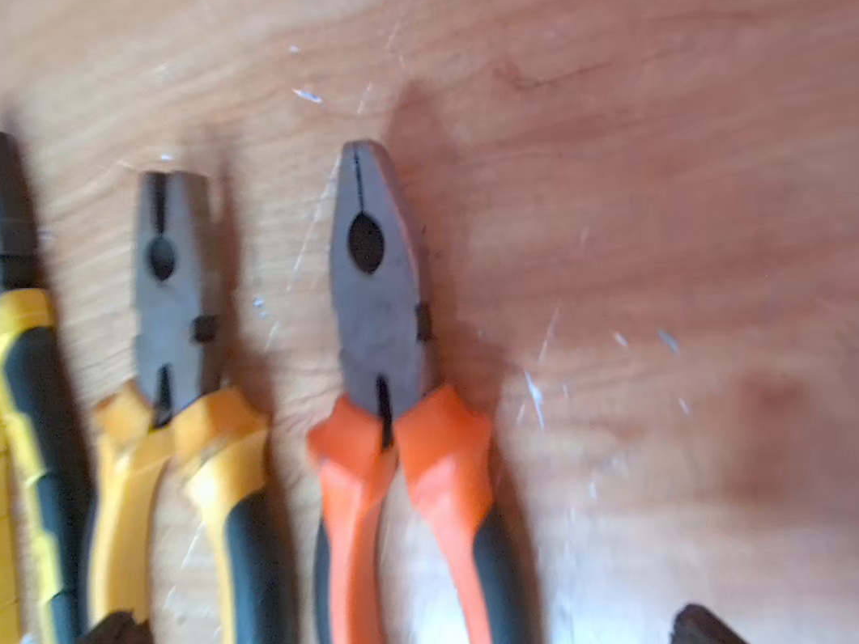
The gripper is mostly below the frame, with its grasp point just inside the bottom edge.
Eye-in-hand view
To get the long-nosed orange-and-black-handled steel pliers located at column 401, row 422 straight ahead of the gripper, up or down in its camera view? Up
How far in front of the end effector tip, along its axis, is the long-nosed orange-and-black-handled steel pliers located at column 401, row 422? About 3.8cm
